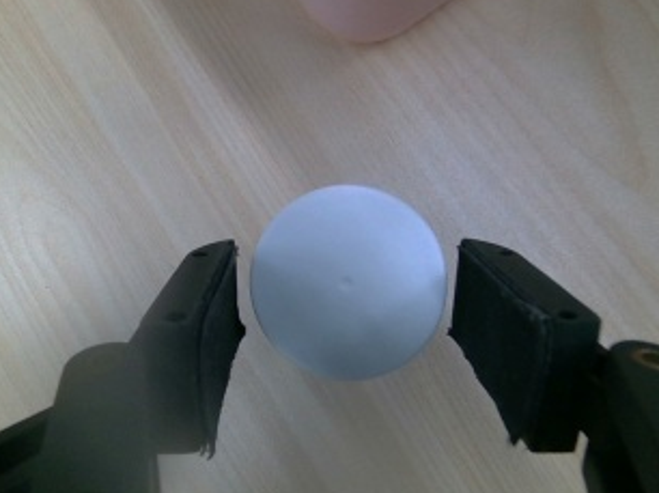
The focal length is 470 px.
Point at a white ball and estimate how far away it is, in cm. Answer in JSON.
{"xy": [347, 263], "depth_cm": 9.6}
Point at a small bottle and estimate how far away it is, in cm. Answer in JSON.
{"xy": [367, 16], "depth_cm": 14.7}
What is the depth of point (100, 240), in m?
0.158
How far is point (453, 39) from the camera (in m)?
0.145
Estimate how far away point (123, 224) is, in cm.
15.7
